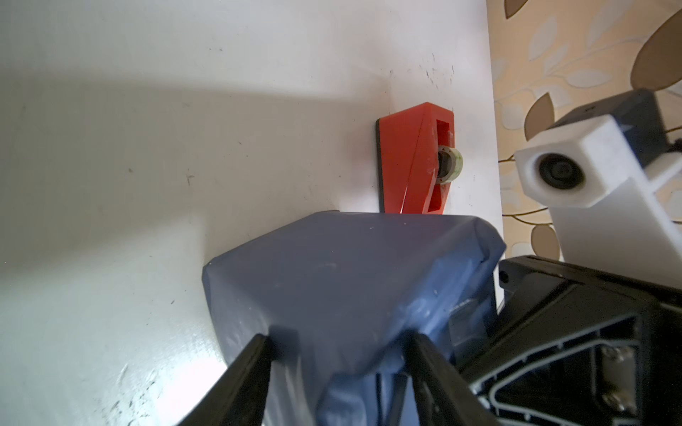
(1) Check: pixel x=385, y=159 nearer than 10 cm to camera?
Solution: no
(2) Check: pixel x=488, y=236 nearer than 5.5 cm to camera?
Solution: no
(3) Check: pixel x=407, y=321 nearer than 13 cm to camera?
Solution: yes
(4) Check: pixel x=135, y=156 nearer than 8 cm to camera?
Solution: no
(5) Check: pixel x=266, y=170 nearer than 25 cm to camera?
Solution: yes
